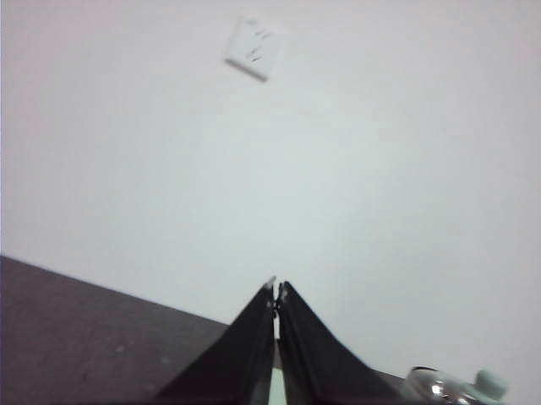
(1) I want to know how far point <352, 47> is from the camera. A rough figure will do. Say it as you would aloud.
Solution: Seventy-seven centimetres.
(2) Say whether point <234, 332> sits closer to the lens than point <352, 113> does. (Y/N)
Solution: Y.
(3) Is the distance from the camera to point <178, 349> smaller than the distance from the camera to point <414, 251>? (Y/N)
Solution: Y.
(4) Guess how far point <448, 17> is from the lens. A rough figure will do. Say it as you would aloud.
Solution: Eighty-two centimetres.
